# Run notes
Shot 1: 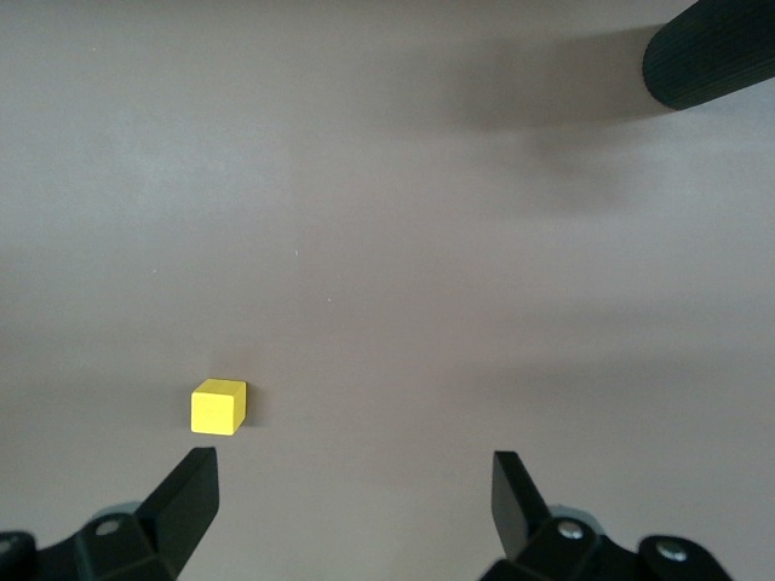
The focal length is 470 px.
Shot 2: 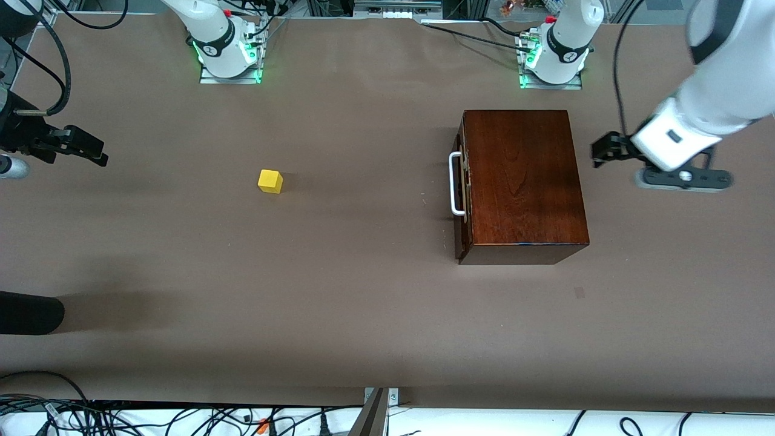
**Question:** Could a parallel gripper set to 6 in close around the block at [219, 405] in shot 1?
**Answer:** Yes.

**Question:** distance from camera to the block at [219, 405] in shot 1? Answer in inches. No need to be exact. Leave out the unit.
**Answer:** 21

